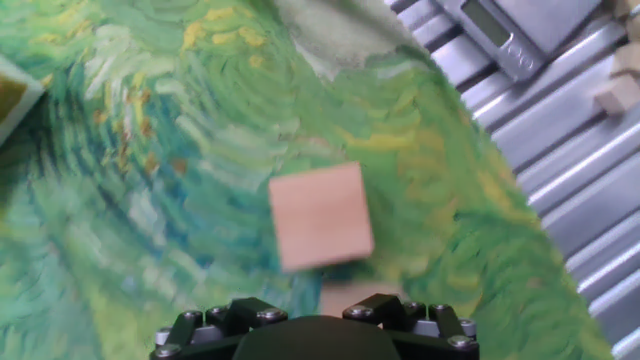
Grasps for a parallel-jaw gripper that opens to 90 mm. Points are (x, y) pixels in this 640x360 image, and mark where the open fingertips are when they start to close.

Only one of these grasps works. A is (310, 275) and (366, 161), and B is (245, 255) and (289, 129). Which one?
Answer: A

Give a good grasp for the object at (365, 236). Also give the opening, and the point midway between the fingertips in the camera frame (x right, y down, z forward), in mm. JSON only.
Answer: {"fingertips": [[260, 225], [376, 202]], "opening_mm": 77, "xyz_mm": [-3, 25, 296]}

